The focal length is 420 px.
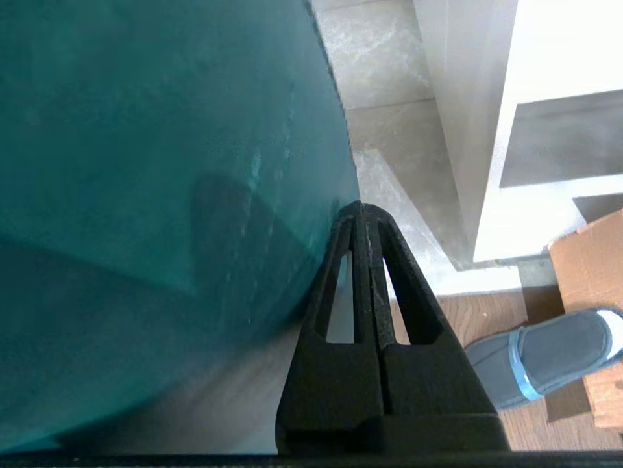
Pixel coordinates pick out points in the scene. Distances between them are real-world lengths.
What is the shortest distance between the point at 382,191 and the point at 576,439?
0.601 m

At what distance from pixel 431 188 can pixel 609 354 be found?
524mm

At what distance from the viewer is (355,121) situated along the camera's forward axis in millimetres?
1150

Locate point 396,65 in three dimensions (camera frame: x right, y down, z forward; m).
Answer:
(0.255, -0.501, 1.247)

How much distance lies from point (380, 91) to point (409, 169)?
1.035 ft

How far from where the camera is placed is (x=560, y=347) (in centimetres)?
57.4

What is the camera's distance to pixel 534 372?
593mm

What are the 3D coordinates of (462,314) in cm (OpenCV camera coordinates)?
(28.4, 15.2, 78.2)

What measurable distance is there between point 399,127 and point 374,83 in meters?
0.211

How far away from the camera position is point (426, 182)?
97.5cm

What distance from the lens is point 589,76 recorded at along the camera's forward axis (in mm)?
442

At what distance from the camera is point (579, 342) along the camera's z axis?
55.5cm

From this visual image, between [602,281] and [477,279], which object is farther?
[477,279]

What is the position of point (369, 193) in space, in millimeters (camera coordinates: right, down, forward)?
(137, -96, 989)

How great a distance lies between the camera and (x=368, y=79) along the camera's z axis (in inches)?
48.84

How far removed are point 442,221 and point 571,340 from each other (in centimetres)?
38.9

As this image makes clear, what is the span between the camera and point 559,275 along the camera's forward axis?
65.3 centimetres

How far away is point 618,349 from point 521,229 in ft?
0.842

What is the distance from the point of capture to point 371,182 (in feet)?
3.309
